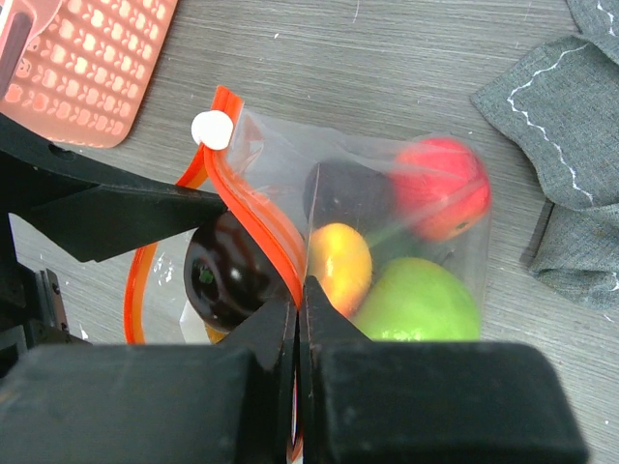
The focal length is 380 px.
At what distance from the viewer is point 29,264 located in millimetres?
498

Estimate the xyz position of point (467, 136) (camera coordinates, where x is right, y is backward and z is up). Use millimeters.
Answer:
(142, -329, 87)

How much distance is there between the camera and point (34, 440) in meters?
0.03

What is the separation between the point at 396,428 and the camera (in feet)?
0.10

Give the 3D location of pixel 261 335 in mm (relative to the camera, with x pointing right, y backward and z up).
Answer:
(-10, -85, -22)

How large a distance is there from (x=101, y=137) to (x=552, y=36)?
437 mm

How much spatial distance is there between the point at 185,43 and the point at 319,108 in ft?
0.59

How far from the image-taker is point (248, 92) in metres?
0.40

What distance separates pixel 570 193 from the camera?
284 millimetres

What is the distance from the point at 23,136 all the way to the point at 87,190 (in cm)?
2.6

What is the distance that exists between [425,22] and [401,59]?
0.04m

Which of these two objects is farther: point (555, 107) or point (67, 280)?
point (67, 280)

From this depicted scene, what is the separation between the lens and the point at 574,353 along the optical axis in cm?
30.2

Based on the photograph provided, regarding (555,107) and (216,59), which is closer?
(555,107)

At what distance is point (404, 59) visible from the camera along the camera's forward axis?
346 mm

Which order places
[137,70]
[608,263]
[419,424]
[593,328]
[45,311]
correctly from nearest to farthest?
[419,424] → [45,311] → [608,263] → [593,328] → [137,70]

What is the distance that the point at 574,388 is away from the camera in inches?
11.91

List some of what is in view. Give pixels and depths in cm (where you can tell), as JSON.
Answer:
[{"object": "zip-top bag", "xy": [261, 135]}, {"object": "zipper", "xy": [256, 217], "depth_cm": 13.2}]
